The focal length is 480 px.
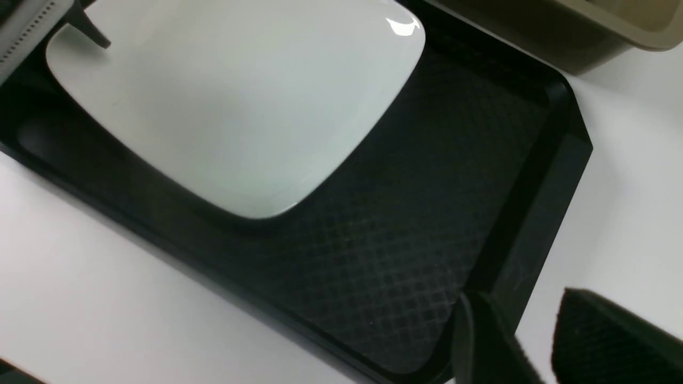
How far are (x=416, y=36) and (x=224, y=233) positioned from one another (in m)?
0.23

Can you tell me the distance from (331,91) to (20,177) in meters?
0.24

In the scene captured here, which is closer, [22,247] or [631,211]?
[22,247]

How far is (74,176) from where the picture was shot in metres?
0.36

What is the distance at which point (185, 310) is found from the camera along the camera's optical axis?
1.117 ft

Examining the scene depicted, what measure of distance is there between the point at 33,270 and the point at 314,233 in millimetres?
197

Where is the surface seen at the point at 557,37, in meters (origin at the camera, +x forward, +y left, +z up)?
(0.409, -0.173, 0.137)

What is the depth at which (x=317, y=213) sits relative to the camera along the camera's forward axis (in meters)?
0.37

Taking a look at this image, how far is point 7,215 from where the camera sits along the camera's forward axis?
351mm

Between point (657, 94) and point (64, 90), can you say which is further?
point (657, 94)

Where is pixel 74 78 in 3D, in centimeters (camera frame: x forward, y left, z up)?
(37.0, 21.1, 9.3)

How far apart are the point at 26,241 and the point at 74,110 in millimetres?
106

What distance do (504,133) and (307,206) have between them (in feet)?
0.59

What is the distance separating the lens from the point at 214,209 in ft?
1.20

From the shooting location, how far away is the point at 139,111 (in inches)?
14.80

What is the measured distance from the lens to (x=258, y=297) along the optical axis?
0.35 metres

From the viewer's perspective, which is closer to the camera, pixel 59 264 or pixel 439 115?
pixel 59 264

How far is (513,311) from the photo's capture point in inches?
13.09

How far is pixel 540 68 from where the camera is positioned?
431mm

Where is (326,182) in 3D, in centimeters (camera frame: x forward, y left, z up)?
(38.3, 2.0, 1.5)

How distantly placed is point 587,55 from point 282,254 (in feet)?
0.99
